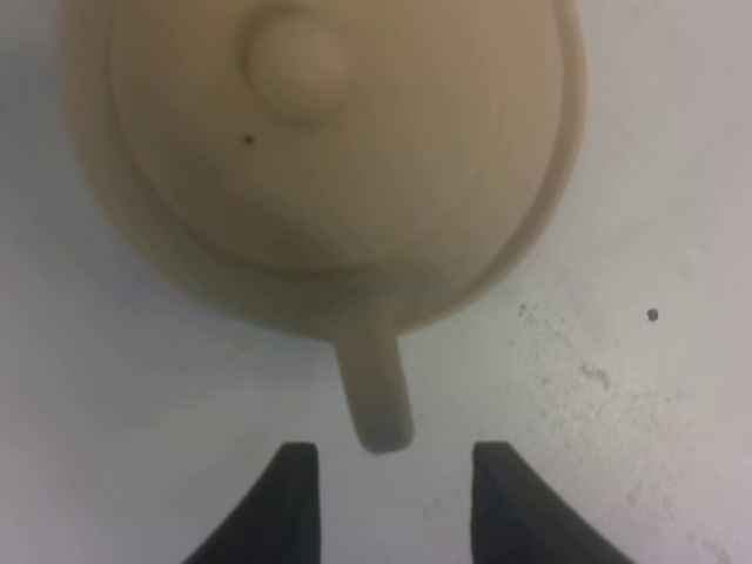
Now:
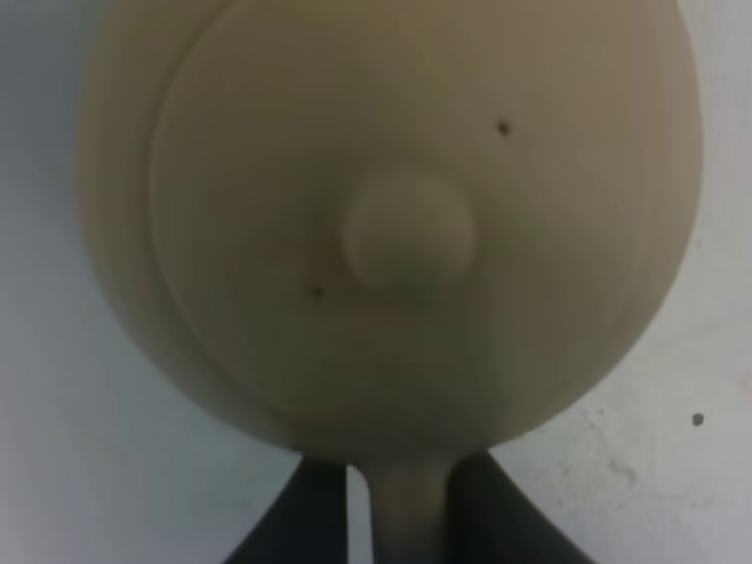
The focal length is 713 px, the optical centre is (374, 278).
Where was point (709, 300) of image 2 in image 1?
[637, 199]
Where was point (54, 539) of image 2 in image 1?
[87, 517]
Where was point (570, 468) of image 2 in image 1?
[546, 378]
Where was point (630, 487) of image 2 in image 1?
[605, 389]
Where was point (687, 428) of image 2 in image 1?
[644, 323]
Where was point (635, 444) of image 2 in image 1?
[600, 346]
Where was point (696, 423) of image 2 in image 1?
[651, 318]
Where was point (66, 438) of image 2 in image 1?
[89, 414]
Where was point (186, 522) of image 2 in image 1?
[205, 482]
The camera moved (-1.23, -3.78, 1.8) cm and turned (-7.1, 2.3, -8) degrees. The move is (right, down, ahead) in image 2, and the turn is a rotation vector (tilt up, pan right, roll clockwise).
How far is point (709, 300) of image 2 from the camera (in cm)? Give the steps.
Same point in image 1: (637, 199)
Lens distortion: small
Without the rotation = (637, 199) rotated by (7.1, -2.3, 8) degrees = (624, 146)
Disparity in y = 146 − 300 = -154 px
Pixels from centre = 146 − 278 = -132 px
Depth = (focal length × move down − pixels from centre × move ahead) ÷ disparity = (713 × (-3.78) − (-132) × 1.8) ÷ (-154) = (-2695.14 − (-237.6)) ÷ (-154) = -2457.54 ÷ (-154) = 16.0 cm
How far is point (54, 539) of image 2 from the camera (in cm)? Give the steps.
Same point in image 1: (87, 517)
Lens distortion: small
Without the rotation = (87, 517) rotated by (7.1, -2.3, 8) degrees = (38, 383)
Disparity in y = 383 − 539 = -156 px
Pixels from centre = 383 − 278 = 105 px
Depth = (focal length × move down − pixels from centre × move ahead) ÷ disparity = (713 × (-3.78) − 105 × 1.8) ÷ (-156) = (-2695.14 − 189) ÷ (-156) = -2884.14 ÷ (-156) = 18.5 cm
